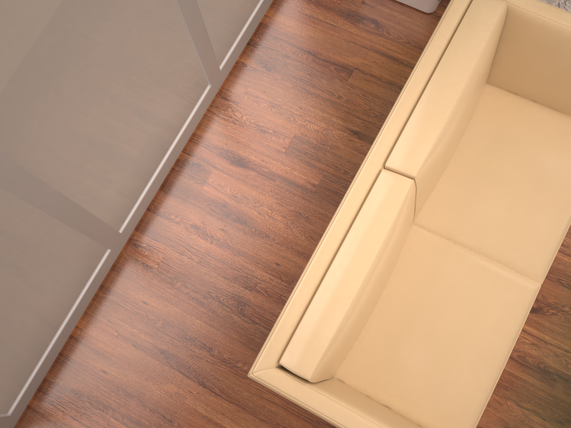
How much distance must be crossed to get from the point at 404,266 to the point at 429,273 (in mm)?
107

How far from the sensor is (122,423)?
2452 mm

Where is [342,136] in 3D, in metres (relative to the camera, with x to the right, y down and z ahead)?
(0.31, -0.41, 2.82)

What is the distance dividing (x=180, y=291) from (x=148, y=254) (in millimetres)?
267

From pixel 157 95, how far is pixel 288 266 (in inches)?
40.6

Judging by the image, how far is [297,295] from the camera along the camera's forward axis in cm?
178

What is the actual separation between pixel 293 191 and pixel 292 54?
0.81m

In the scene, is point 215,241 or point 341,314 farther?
point 215,241

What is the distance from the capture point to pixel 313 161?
279 centimetres

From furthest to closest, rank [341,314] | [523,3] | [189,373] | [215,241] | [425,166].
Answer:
1. [215,241]
2. [189,373]
3. [523,3]
4. [425,166]
5. [341,314]

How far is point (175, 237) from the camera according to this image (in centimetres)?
271

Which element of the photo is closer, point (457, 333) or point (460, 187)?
point (457, 333)

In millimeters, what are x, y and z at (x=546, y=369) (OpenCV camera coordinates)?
(1245, 741, 2397)

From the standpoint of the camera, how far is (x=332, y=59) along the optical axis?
9.70 ft

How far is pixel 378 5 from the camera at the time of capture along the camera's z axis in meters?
3.03

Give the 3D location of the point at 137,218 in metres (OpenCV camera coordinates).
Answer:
(-0.78, 0.03, 2.70)

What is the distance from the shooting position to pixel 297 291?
179 cm

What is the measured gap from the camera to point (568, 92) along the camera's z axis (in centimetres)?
224

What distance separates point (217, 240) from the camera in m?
2.69

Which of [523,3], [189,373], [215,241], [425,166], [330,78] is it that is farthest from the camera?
[330,78]

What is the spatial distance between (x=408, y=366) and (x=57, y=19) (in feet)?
5.79

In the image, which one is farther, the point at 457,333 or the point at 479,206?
the point at 479,206

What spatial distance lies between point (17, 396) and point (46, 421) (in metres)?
0.21
